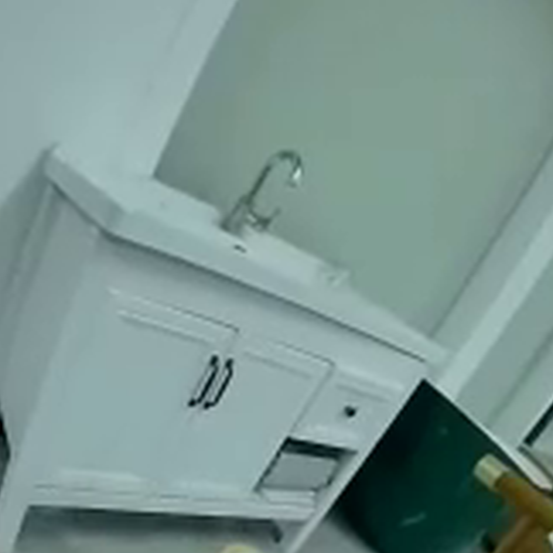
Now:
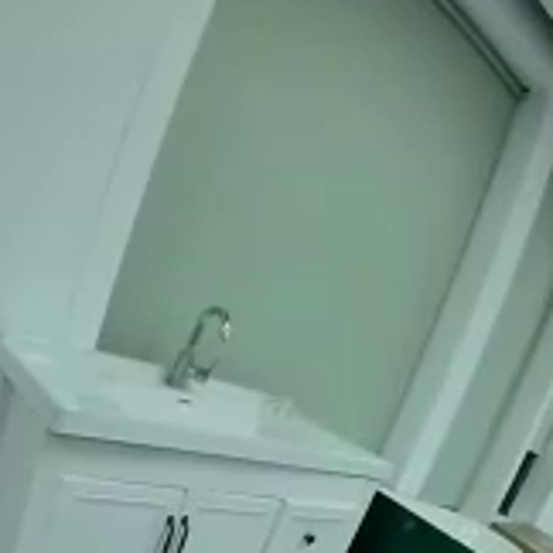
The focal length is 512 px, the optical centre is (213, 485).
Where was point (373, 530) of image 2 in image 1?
[411, 422]
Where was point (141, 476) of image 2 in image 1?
[193, 305]
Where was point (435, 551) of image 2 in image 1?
[462, 462]
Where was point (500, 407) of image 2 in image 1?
[549, 333]
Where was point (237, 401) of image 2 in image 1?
[293, 259]
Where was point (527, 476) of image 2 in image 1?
out of view
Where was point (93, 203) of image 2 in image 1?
[171, 22]
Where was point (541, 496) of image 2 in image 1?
out of view
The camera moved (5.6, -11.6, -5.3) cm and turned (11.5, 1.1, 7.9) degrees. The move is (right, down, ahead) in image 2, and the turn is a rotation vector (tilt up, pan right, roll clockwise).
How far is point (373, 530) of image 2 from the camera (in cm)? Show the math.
Match in image 1: (411, 422)
Lens distortion: too large to triangulate
Depth by eye ≈ 181.8 cm
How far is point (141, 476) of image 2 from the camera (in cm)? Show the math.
Match in image 1: (193, 305)
Lens distortion: too large to triangulate
Depth by eye ≈ 102.0 cm
